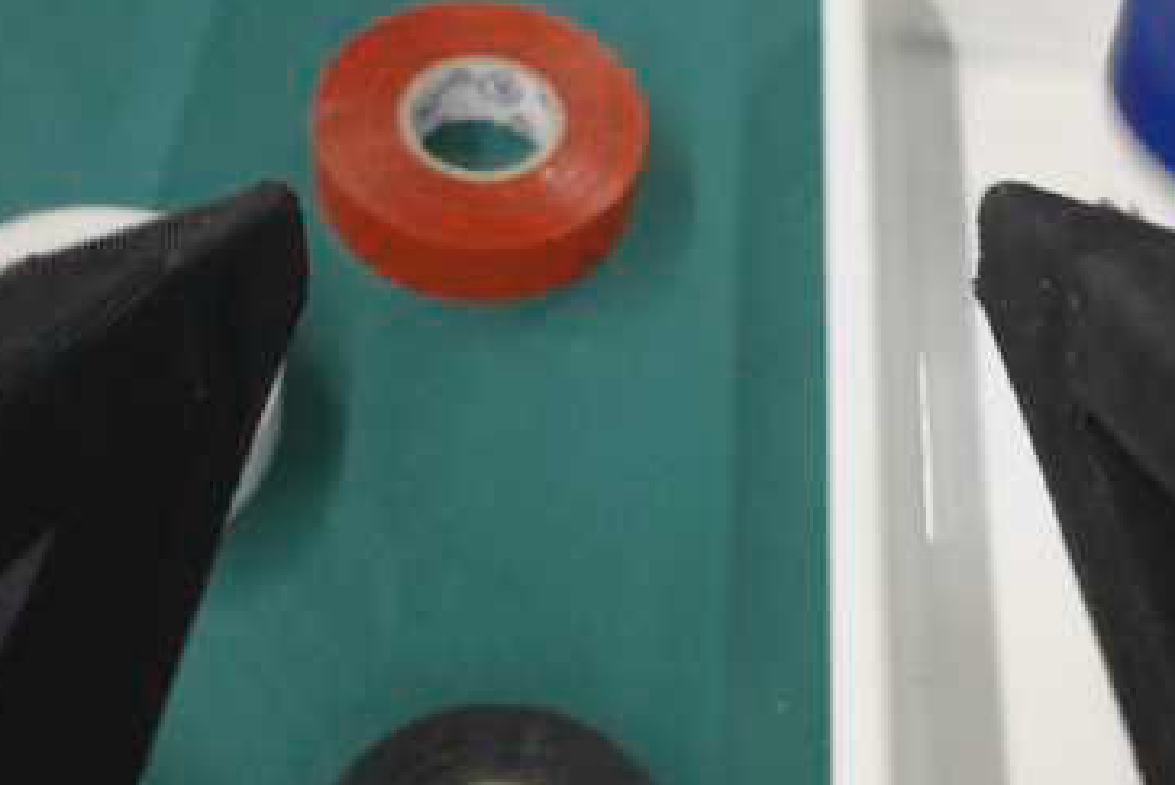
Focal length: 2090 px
Question: Is the red roll more than 4cm wide, edge to edge? Yes or no?
Answer: yes

Question: From this vantage point, how far off is the red roll, in centimetres? Roughly is fine.
Answer: Around 43cm.

